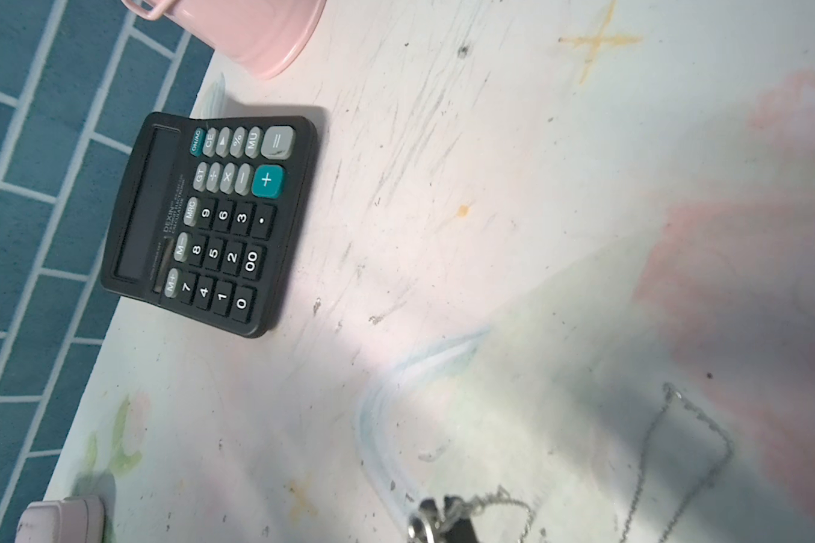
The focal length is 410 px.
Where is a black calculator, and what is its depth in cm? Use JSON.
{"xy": [212, 193], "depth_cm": 25.0}
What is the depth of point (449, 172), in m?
0.178
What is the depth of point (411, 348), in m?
0.172
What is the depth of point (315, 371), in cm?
20.2
